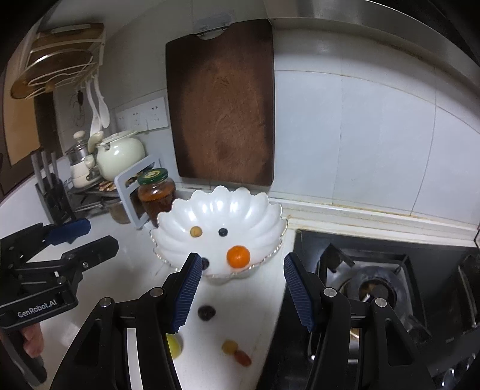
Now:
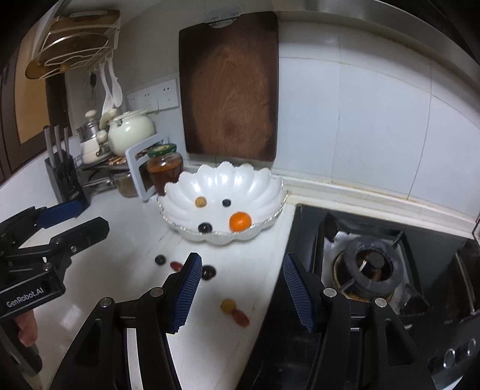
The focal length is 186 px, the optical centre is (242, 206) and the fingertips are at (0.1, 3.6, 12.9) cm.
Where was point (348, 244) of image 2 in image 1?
[352, 277]
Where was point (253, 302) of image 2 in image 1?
[254, 341]
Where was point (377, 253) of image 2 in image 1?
[381, 284]
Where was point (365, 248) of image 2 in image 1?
[368, 280]
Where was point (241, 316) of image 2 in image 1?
[242, 357]
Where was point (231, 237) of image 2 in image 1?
[229, 278]
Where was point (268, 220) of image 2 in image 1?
[267, 257]
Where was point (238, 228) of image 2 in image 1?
[236, 264]
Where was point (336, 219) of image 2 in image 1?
[339, 251]
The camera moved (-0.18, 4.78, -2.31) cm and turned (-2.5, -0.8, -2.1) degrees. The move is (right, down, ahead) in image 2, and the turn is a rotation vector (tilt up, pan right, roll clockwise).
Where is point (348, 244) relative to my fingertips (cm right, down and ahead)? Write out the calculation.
Same point in image 1: (352, 277)
Lens distortion: too large to triangulate
Depth ≈ 27.0 cm
Right of the camera ≈ 17.8 cm
Down from the camera ≈ 6.4 cm
From the fingertips = (right, down, depth) - fingertips = (17.8, 6.4, 27.0) - (0.1, 3.6, 12.9) = (17.7, 2.8, 14.1) cm
Between the fingers? no
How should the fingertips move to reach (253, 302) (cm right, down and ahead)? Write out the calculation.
Same point in image 1: (254, 341)
Lens distortion: too large to triangulate
Depth ≈ 25.7 cm
Right of the camera ≈ 1.7 cm
Down from the camera ≈ 14.8 cm
From the fingertips = (right, down, depth) - fingertips = (1.7, 14.8, 25.7) - (0.1, 3.6, 12.9) = (1.6, 11.2, 12.8) cm
Between the fingers? no
